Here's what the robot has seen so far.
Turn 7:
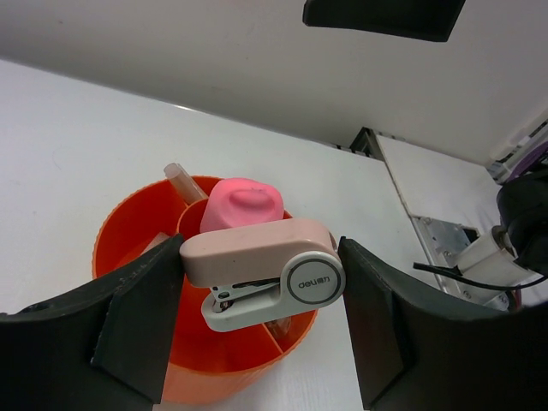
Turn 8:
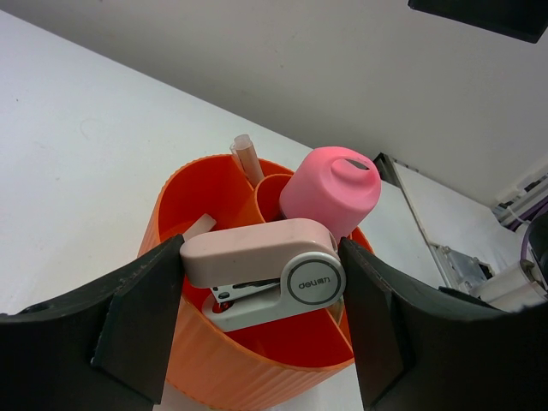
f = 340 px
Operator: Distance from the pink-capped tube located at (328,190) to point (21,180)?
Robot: Roughly 233mm in a straight line.
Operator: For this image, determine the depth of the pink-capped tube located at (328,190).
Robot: Estimated at 151mm.
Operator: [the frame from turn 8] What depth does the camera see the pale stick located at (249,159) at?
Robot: Roughly 207mm.
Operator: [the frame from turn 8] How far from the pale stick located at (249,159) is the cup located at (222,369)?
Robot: Around 117mm, point to point.
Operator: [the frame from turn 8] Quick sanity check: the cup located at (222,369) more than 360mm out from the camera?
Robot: no
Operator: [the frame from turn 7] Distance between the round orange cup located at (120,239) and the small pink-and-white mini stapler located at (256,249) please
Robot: That's roughly 144mm.
